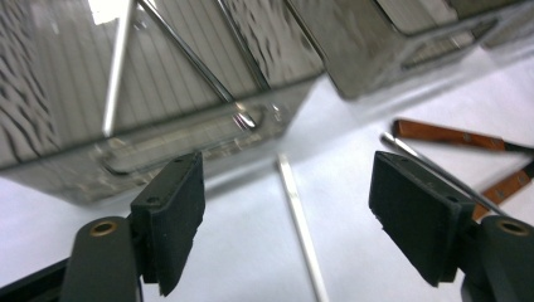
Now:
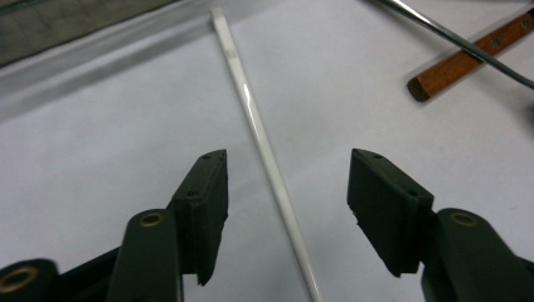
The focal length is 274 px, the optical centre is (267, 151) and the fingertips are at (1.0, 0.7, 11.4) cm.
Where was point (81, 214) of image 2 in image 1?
out of view
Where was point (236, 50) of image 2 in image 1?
[295, 189]
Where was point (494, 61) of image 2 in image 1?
[498, 209]
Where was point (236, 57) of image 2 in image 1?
[296, 196]
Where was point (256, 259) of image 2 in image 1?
out of view
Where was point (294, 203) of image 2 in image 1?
out of view
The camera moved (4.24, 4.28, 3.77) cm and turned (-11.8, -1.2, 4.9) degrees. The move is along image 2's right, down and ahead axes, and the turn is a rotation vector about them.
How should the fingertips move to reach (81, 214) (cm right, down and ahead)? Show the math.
Same point in image 1: out of view, so can't triangulate
Estimated depth ≈ 13.2 cm
Right of the camera = (x - centre x) × depth / focal length = (81 - 267) × 13.2 / 274 = -9.0 cm
Down from the camera = (y - centre y) × depth / focal length = (214 - 151) × 13.2 / 274 = 3.0 cm
From the fingertips = (right, down, depth) - fingertips = (-9.0, 3.0, 13.2) - (1.0, 0.7, 11.4) = (-10.0, 2.3, 1.8) cm
Between the fingers? no
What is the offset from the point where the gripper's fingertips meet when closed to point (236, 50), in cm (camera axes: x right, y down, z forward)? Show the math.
Same point in image 1: (295, 189)
Lens distortion: small
With the camera's turn undone = (295, 189) rotated by (11.8, 1.2, -4.9) degrees = (301, 130)
Disparity in y = 130 - 50 = 80 px
Pixels from centre = 130 - 151 = -21 px
Depth = (focal length × move down - pixels from centre × move ahead) / disparity = (274 × 4.28 - (-21) × 3.77) / 80 = (1172.72 - (-79.17)) / 80 = 1251.89 / 80 = 15.6 cm
Right of the camera = (x - centre x) × depth / focal length = (236 - 267) × 15.6 / 274 = -1.8 cm
Down from the camera = (y - centre y) × depth / focal length = (50 - 151) × 15.6 / 274 = -5.8 cm
From the fingertips = (right, down, depth) - fingertips = (-1.8, -5.8, 15.6) - (1.0, 0.7, 11.4) = (-2.8, -6.5, 4.2) cm
Between the fingers? no
